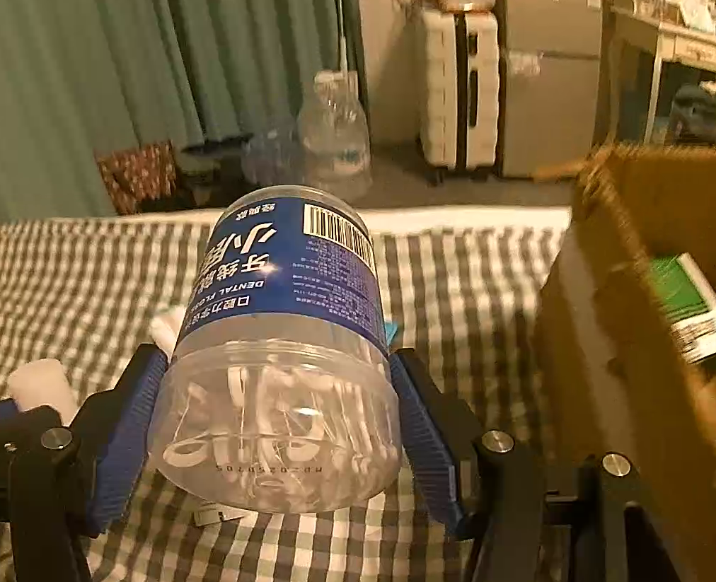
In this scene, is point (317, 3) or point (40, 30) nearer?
point (40, 30)

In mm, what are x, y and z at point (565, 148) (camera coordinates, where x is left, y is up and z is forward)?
(-842, 522, 1529)

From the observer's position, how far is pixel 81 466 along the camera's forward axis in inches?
2.53

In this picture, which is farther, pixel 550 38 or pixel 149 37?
pixel 149 37

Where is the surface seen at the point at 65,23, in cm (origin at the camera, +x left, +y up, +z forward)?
(95.7, 89.6, 102.3)

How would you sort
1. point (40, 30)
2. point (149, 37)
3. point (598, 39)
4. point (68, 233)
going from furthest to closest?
point (149, 37), point (598, 39), point (40, 30), point (68, 233)

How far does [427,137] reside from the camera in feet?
5.121

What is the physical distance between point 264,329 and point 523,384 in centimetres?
22.6

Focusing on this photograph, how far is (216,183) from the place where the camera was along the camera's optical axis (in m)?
1.664

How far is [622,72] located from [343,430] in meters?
2.066

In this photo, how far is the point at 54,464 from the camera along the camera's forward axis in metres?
0.061

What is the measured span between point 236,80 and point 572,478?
2.102m

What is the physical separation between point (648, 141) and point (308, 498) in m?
1.874

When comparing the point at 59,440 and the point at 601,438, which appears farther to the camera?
the point at 601,438

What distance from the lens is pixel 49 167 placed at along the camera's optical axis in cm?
103.1

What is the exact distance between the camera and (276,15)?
5.310 feet

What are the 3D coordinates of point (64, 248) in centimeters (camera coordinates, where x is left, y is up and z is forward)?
(31.0, 3.9, 38.9)

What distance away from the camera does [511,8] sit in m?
1.189

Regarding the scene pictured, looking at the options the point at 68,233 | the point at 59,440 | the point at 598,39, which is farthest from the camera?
the point at 598,39

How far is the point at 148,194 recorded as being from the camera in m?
1.510

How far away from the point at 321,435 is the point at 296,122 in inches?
62.54

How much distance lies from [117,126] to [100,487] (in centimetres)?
179.5

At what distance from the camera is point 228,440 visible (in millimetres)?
85
